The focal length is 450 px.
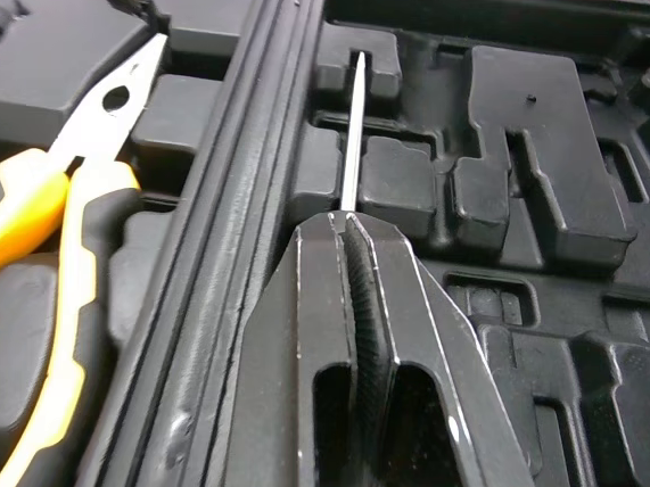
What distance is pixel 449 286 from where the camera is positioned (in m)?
0.126

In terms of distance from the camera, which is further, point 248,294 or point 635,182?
point 635,182

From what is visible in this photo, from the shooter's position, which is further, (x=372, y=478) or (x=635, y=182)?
(x=635, y=182)

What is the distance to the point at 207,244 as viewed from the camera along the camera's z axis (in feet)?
0.342

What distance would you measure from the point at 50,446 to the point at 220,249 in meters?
0.050

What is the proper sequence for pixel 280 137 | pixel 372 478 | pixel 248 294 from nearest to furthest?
pixel 372 478, pixel 248 294, pixel 280 137

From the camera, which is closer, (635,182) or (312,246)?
(312,246)

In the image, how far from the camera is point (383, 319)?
62 millimetres

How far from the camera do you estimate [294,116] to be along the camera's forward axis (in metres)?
0.135

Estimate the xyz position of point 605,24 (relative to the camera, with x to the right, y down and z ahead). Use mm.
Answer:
(117, -91, 188)

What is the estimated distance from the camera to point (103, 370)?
3.49 inches

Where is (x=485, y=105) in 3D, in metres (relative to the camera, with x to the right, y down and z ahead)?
(0.055, -0.048, 0.156)

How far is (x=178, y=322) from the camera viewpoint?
0.303ft

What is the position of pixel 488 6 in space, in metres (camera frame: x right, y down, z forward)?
(0.068, -0.098, 0.186)

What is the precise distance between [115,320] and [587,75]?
8.02 inches

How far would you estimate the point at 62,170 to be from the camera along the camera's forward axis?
0.380 feet

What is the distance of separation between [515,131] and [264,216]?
9.2 cm

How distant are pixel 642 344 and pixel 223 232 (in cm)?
10.4

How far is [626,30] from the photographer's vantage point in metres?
0.188

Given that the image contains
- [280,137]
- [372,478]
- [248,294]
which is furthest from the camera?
[280,137]

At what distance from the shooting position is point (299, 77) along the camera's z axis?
0.476ft

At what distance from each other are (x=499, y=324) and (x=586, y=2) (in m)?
0.153

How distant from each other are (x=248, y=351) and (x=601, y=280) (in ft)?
0.365
